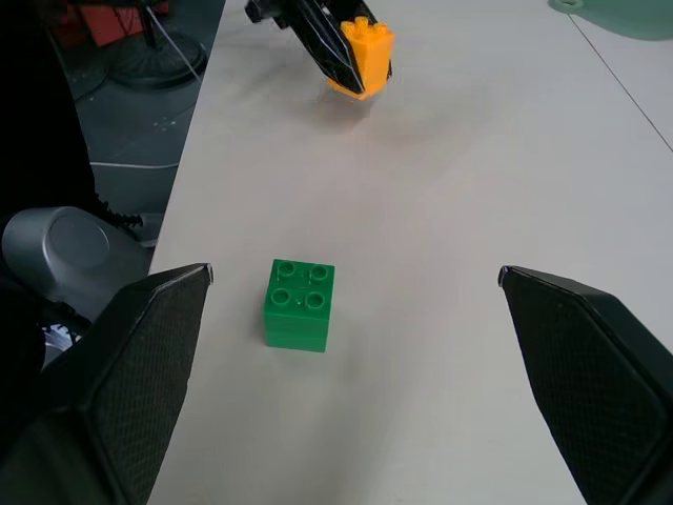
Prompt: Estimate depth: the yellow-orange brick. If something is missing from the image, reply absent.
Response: 0.28 m

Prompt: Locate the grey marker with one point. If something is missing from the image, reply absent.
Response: absent

